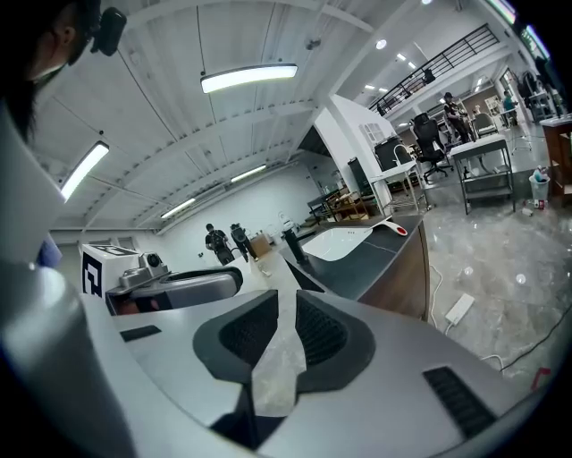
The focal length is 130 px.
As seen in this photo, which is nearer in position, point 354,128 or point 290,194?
point 354,128

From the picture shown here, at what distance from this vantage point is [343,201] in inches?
129.98

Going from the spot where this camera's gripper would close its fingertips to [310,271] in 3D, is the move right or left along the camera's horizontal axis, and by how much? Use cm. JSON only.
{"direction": "right", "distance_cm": 10.1}

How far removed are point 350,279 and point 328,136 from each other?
3656 millimetres

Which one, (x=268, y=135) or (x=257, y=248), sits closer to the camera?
(x=268, y=135)

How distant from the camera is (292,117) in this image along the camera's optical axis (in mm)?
2771

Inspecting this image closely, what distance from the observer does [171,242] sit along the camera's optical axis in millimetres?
4170

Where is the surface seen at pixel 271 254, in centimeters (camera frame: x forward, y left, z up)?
(415.6, 51.0, -91.2)

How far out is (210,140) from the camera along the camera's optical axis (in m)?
2.216

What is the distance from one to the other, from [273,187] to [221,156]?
2.467 m

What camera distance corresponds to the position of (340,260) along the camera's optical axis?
503mm

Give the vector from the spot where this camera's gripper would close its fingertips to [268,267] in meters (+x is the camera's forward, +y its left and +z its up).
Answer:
(3.142, 0.462, -0.978)

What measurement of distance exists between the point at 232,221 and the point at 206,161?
2.443 meters

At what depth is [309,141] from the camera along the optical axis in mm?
4028

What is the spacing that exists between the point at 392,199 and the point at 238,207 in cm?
468.7

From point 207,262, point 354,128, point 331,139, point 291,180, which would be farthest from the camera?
point 291,180

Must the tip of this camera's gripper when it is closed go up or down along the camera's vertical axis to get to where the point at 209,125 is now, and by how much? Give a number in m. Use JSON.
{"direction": "up", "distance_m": 1.768}

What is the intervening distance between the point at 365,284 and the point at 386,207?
2.485m

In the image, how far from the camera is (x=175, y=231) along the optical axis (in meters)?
4.255

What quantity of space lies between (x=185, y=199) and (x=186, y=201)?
39.8cm

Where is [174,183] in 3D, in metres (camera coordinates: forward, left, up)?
(2.757, 2.840, 1.045)

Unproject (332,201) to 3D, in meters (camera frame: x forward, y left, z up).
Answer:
(3.053, -1.037, 0.551)

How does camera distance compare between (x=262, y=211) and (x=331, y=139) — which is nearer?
(x=331, y=139)

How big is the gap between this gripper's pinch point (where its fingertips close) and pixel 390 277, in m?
0.411

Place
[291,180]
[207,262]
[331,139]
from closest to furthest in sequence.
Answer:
[331,139] → [207,262] → [291,180]

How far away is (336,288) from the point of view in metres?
0.370

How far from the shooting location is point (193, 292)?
98 millimetres
